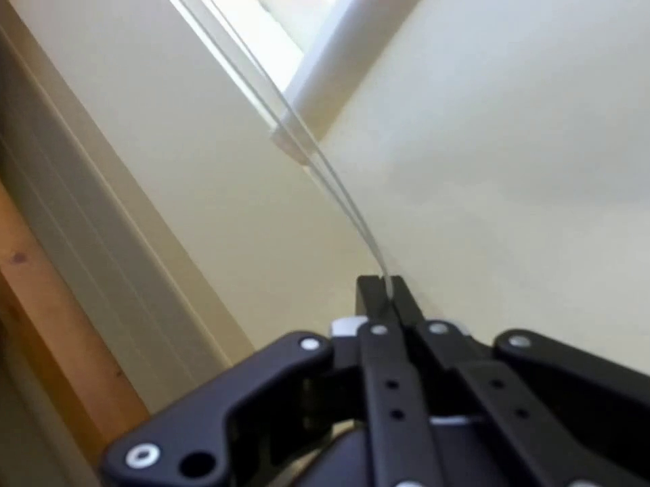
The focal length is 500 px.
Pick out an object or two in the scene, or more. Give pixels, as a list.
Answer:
- white cord [361, 226]

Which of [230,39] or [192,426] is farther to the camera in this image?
[230,39]

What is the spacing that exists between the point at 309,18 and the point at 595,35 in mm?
184

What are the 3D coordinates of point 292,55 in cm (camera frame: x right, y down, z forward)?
(-2.1, -12.0, 31.7)

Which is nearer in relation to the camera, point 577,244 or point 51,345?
point 577,244

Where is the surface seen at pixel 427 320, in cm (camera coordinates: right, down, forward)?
(2.7, 2.1, 13.5)

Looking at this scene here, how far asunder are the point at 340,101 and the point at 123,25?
20.7 cm

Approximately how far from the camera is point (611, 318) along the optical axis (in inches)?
8.41

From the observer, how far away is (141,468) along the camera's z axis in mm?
81

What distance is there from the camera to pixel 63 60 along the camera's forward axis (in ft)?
1.32

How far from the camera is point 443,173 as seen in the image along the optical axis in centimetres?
22.3

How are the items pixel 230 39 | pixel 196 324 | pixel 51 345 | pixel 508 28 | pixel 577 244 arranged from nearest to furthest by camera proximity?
pixel 508 28 → pixel 577 244 → pixel 230 39 → pixel 51 345 → pixel 196 324

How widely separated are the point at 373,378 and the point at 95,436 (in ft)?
1.13

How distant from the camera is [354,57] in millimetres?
210

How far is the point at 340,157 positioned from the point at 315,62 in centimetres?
4.9

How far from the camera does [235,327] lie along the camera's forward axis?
40.4 cm

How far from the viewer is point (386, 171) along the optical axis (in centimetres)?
23.6

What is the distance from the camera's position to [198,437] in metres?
0.09
